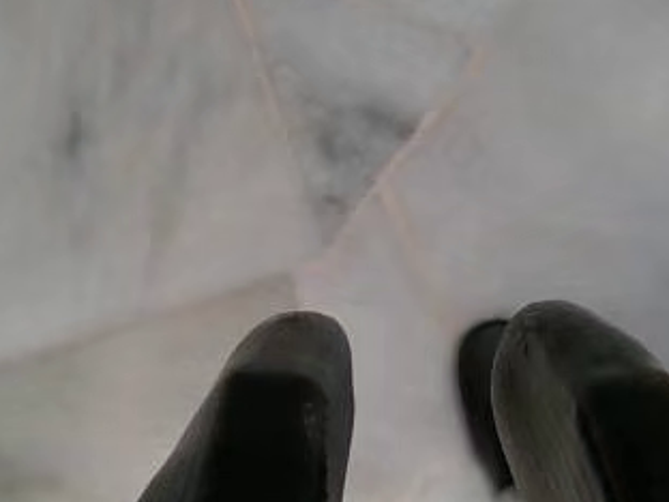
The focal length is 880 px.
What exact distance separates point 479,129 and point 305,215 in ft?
0.479

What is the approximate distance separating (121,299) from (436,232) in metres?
0.251

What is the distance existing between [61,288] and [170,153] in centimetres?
13.8

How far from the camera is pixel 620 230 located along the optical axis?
2.110 ft

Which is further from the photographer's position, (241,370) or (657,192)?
(657,192)

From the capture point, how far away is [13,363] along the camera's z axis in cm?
70.6

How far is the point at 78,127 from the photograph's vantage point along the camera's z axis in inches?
27.65

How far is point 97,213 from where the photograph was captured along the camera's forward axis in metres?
0.697

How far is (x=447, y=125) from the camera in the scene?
66.0 centimetres

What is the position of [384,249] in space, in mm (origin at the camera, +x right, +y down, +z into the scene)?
(39, 0, 663)

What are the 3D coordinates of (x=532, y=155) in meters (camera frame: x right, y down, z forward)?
(0.149, -0.070, 0.652)

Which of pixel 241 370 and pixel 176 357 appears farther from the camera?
pixel 176 357

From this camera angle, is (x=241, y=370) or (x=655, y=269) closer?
(x=241, y=370)

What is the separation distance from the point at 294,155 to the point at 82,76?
7.22 inches

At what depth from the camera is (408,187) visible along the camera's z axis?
2.174 ft

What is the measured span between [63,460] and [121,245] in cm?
17.7

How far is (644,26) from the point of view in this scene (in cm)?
64.7

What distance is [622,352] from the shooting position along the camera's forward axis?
3.12 inches

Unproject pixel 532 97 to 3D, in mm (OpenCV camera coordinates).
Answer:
(149, -114, 654)

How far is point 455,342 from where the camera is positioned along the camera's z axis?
0.654 m

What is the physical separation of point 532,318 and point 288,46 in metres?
0.612
